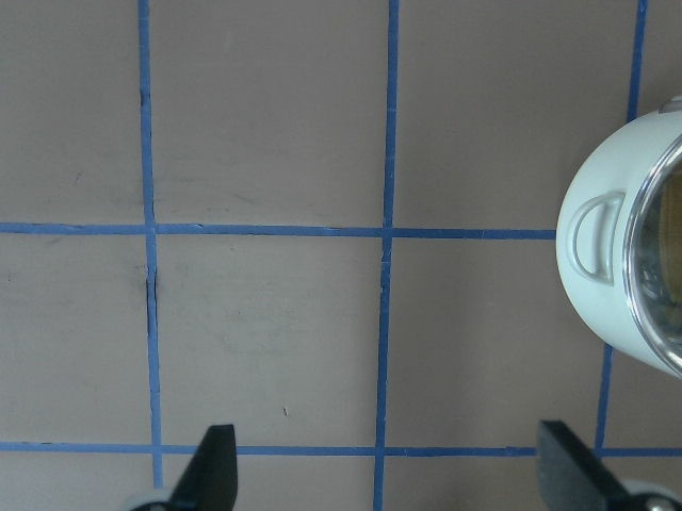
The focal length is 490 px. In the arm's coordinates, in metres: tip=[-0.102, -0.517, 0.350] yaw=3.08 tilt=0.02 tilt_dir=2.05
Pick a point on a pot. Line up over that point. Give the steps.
Pot: pixel (597, 287)
Spot straight below the gripper: (353, 271)
Error right in the image ≈ 0.206 m
Error up in the image ≈ -0.001 m
Image right, in the arm's axes = (cos(yaw), sin(yaw)) = (cos(3.08), sin(3.08)) = (-0.998, 0.062)
Image up, in the arm's axes = (-sin(yaw), cos(yaw)) = (-0.062, -0.998)
Move = error right * image right + error up * image up = 0.206 * (-0.998, 0.062) + (-0.001) * (-0.062, -0.998) = (-0.206, 0.014) m
Goal = tip + move = (-0.102, -0.517) + (-0.206, 0.014) = (-0.308, -0.503) m
Distance to move = sqrt((-0.206)^2 + 0.014^2) = 0.206 m
Lined up before the move (within 0.02 m)? 0.206 >= 0.02, so no
